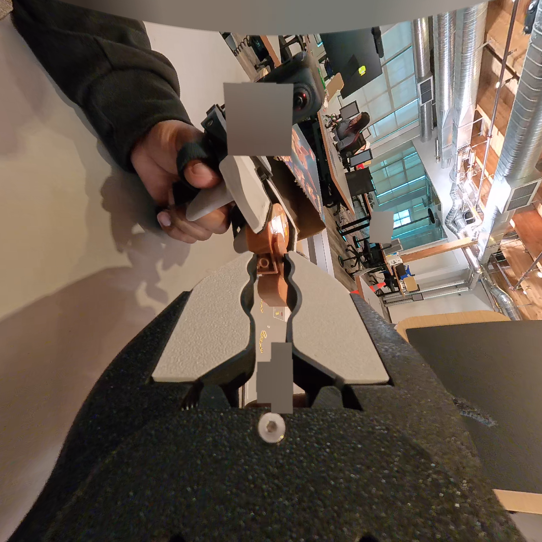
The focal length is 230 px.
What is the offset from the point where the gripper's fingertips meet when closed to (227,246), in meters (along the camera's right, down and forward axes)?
(-0.064, -0.027, 0.196)

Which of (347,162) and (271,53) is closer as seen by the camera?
(271,53)

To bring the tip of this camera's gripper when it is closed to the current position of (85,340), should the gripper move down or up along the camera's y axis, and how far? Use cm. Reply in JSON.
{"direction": "down", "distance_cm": 6.1}

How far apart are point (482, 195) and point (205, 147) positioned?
6627mm

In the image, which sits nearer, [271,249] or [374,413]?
[374,413]

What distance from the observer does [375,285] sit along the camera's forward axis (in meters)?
3.363

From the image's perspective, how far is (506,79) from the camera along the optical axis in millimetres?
3592

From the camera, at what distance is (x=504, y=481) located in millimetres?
391

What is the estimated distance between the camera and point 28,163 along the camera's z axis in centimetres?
17.1

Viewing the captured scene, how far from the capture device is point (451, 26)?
11.888 feet

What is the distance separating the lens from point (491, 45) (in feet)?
11.769

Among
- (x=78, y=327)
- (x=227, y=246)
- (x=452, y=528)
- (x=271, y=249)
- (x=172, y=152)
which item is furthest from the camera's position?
(x=227, y=246)

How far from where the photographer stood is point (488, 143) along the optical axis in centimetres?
411.7

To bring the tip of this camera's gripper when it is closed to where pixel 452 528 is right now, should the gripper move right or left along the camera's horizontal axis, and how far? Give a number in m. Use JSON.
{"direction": "right", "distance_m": 0.030}

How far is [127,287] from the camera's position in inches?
8.04

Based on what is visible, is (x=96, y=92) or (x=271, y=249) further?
(x=96, y=92)

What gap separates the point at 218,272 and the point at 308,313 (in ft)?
0.152

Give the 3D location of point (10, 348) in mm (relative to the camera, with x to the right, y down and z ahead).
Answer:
(-158, 47, 138)

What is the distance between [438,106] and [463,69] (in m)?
1.187

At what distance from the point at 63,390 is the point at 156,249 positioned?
0.447 feet

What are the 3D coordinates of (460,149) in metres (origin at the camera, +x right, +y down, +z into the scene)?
(4.112, -2.630, 4.932)

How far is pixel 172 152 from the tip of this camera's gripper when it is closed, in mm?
135

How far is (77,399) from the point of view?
0.513ft

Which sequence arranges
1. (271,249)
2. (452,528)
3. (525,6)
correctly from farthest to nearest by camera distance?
1. (525,6)
2. (271,249)
3. (452,528)

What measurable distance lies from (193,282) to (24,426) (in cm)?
16.3

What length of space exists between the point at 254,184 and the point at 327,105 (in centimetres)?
387.2

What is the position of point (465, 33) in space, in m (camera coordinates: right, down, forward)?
(2.902, -3.543, 3.396)
